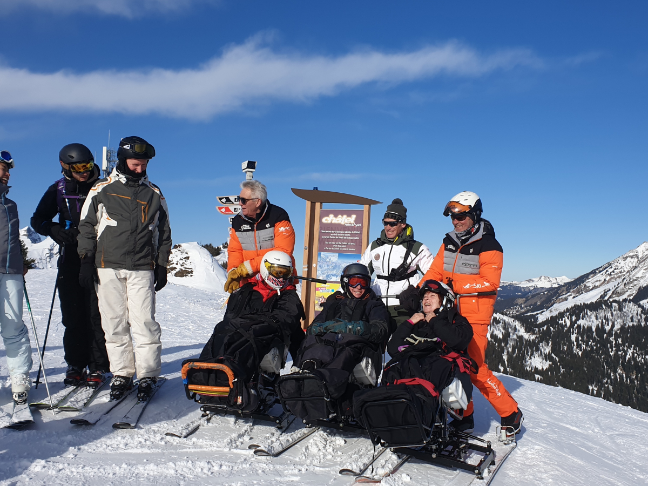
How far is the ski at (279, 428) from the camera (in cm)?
400.2
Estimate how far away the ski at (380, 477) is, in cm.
329.1
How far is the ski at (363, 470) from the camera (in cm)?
337.7
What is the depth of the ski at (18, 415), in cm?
376.0
